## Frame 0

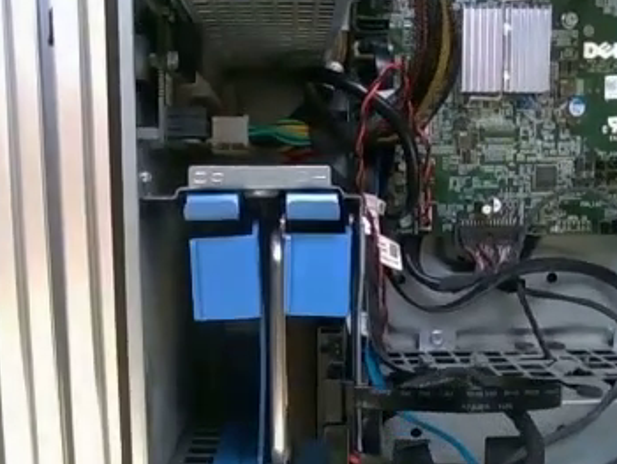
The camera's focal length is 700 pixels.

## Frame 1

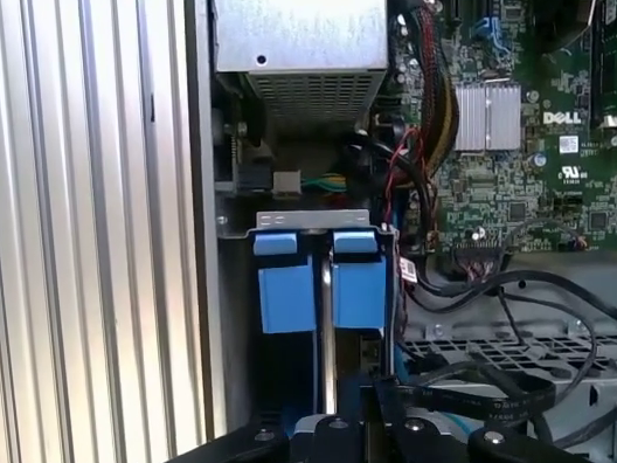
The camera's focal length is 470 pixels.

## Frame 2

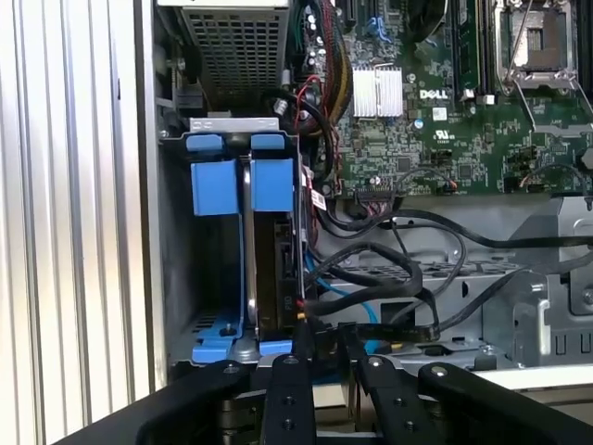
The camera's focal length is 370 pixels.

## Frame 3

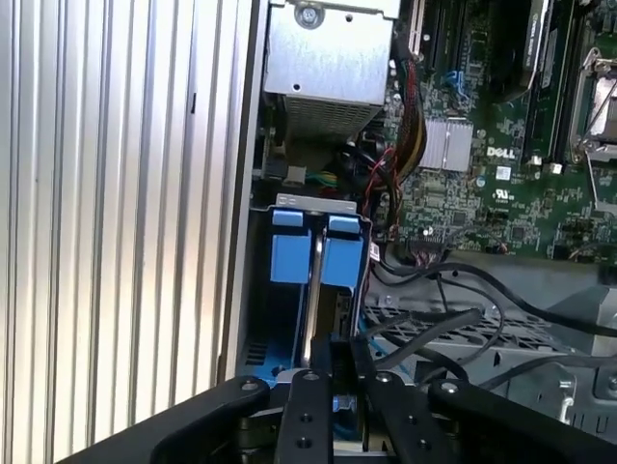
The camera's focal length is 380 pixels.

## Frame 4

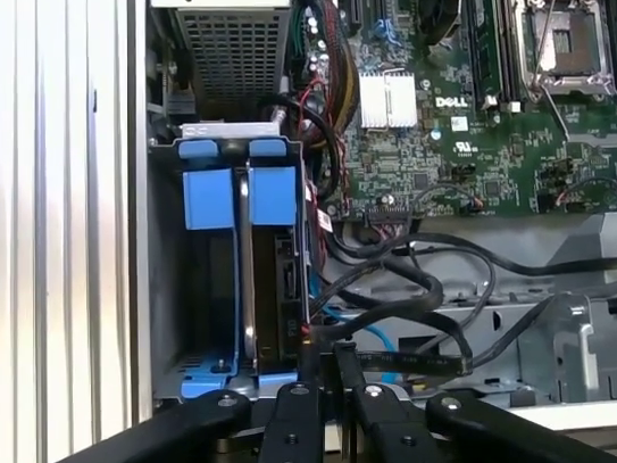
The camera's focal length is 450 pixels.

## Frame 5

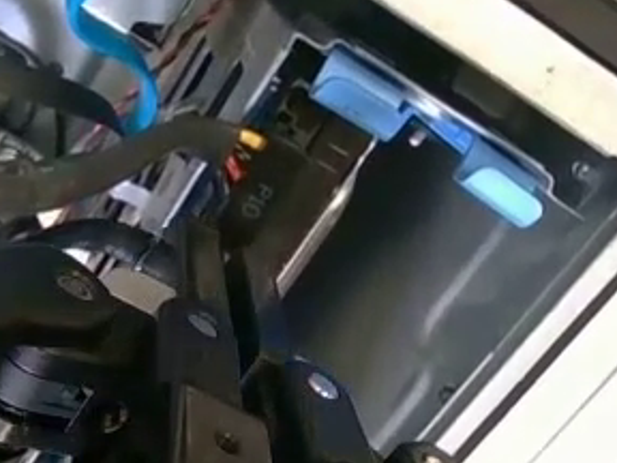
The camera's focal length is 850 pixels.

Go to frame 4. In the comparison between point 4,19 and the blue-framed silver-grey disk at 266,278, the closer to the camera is the blue-framed silver-grey disk at 266,278.
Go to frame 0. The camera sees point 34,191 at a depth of 36.7 cm.
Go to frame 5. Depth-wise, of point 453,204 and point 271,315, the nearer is point 271,315.
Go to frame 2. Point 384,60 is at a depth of 32.7 cm.
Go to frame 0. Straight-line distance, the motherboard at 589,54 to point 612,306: 13.3 cm.
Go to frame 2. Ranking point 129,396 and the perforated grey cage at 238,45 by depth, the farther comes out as point 129,396.
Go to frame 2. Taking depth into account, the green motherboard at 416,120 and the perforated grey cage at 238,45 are 18.2 cm apart.
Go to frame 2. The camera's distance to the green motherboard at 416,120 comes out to 32.5 cm.
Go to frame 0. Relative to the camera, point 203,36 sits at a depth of 25.1 cm.
